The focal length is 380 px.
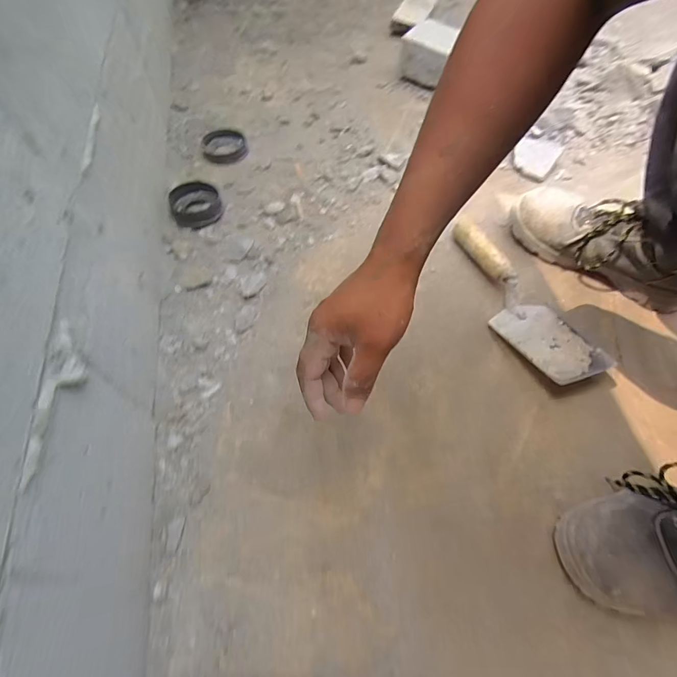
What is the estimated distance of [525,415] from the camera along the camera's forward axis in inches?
18.69

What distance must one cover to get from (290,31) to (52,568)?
4.191 ft

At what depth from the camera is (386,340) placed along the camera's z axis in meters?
0.271

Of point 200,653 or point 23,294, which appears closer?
point 23,294

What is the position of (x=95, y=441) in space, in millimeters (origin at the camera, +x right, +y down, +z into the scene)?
(-206, 87, 324)

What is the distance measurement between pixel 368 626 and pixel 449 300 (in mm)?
402

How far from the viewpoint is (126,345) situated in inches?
16.84

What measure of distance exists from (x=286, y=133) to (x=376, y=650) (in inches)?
32.98

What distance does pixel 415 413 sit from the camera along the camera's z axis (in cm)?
47.0

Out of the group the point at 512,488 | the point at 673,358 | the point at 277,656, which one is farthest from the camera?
the point at 673,358

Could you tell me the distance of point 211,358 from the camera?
0.509 meters

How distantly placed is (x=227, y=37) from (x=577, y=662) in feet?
4.592

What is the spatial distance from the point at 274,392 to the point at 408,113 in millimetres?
693

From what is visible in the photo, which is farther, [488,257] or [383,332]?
[488,257]

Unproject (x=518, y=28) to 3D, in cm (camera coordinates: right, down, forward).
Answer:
(10.2, -17.6, 21.8)

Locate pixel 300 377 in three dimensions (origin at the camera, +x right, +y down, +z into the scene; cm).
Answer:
(-2.9, 3.0, 30.1)

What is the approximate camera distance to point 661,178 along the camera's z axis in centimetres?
42.3

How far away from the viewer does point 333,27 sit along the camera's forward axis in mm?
1045

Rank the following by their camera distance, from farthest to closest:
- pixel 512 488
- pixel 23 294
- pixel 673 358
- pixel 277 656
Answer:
1. pixel 673 358
2. pixel 512 488
3. pixel 277 656
4. pixel 23 294

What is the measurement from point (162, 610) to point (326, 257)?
48.1 centimetres

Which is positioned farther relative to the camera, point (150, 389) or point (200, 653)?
point (150, 389)

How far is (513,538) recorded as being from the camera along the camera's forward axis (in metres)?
0.419

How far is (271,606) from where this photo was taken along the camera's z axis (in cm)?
37.3
